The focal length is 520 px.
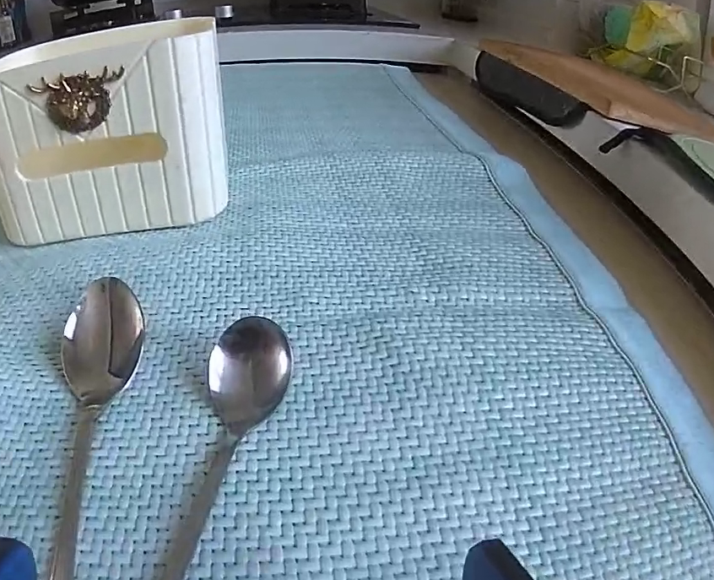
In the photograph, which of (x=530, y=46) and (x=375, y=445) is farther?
(x=530, y=46)

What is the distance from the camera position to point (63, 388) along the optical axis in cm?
20.2

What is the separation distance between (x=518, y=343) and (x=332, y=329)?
0.307ft

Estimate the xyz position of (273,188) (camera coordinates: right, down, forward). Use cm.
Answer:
(-5.9, -7.5, 37.5)

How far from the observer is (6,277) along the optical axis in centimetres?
26.8

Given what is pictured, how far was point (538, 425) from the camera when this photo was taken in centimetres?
21.0

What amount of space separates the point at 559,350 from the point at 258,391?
0.154m

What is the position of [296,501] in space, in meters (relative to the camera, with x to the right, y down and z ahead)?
(-0.020, 0.073, 0.170)

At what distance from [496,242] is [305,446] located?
204 mm

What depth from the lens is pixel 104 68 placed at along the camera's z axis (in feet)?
0.816

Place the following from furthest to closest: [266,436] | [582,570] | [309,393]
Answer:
[309,393] → [266,436] → [582,570]

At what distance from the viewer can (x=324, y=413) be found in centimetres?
20.6

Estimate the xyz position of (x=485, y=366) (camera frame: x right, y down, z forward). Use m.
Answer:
(0.060, 0.033, 0.235)

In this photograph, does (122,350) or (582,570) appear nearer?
(582,570)

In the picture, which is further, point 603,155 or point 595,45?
point 595,45

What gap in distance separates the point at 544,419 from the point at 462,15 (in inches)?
47.22

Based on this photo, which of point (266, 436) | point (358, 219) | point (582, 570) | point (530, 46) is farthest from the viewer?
point (530, 46)

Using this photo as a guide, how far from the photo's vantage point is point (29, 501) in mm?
153

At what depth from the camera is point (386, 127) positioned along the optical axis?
1.685 ft

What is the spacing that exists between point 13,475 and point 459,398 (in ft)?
0.623

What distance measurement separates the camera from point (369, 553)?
15.6 centimetres

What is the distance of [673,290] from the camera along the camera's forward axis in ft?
1.056

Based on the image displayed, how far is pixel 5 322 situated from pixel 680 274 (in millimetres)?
451
